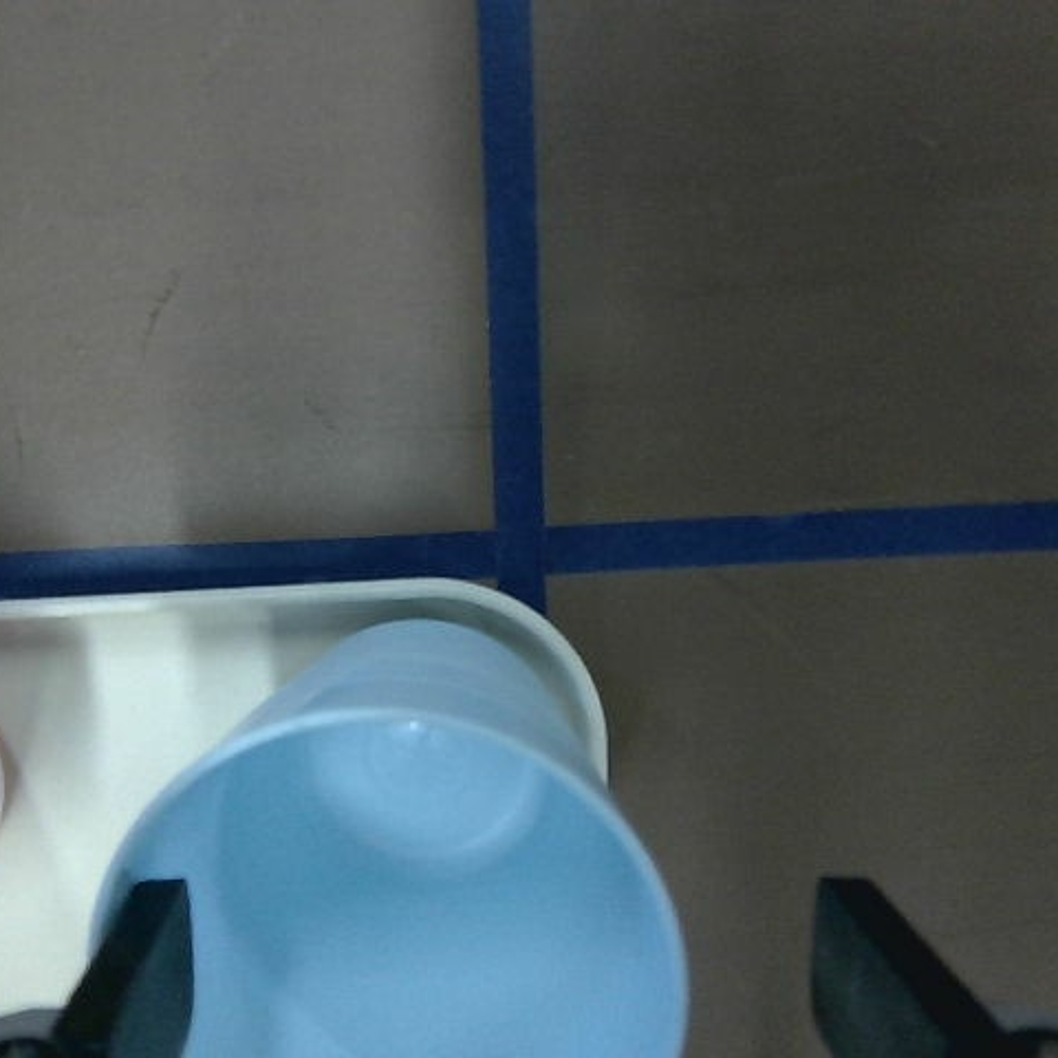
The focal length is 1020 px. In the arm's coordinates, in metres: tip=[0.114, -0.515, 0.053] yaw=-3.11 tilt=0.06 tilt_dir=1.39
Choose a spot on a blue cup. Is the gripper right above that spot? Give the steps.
Blue cup: pixel (419, 876)
Spot straight below the gripper: (496, 771)
Error right in the image ≈ -0.017 m
Error up in the image ≈ -0.020 m
Image right, in the arm's axes = (cos(yaw), sin(yaw)) = (cos(-3.11), sin(-3.11)) = (-1.000, -0.032)
Image up, in the arm's axes = (-sin(yaw), cos(yaw)) = (0.032, -1.000)
Move = error right × image right + error up × image up = -0.017 × (-1.000, -0.032) + (-0.020) × (0.032, -1.000) = (0.016, 0.021) m
Goal = tip + move = (0.114, -0.515) + (0.016, 0.021) = (0.130, -0.494) m
Length of the move = √(0.016² + 0.021²) = 0.026 m
Lined up (within 0.02 m)? 0.026 ≥ 0.02, so no
